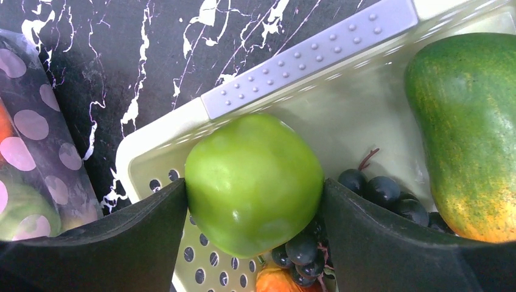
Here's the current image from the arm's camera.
### Depth of the mango from the viewer in mm? Just the number.
104

### What does the green apple measure across in mm? Just the number.
71

### Work out how far the cream basket is from the camera's viewpoint. [mm] Just the number.
132

